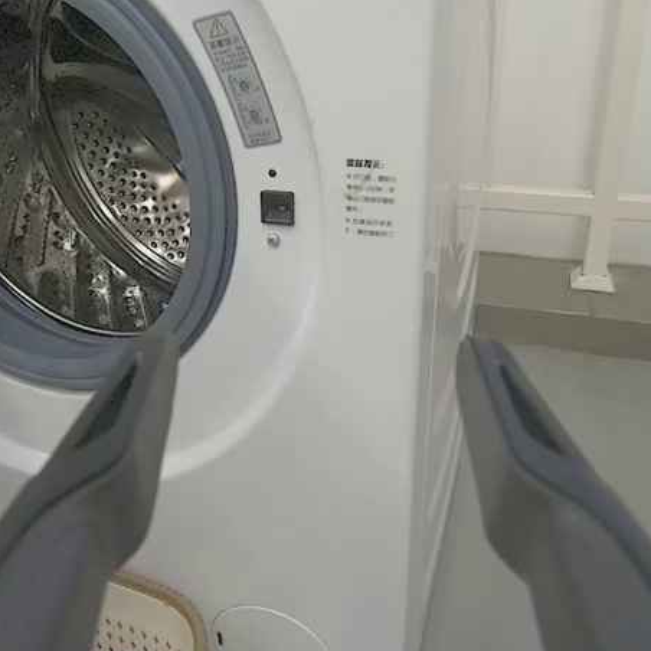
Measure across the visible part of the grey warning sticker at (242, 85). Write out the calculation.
Real size: about 8.0 cm
Opposite edges: (212, 14), (268, 144)
Apparent size = sqrt((268 - 212)^2 + (144 - 14)^2) = 142 px
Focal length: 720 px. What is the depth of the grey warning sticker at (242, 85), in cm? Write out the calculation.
Distance from the camera = focal length * real size / apparent size = 720 * 8.0 / 142 = 40.6 cm
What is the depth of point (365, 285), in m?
0.415
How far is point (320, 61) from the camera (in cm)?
38.0
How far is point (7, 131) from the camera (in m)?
0.661
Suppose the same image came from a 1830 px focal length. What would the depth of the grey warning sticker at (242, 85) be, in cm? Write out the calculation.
Distance from the camera = focal length * real size / apparent size = 1830 * 8.0 / 142 = 103.1 cm
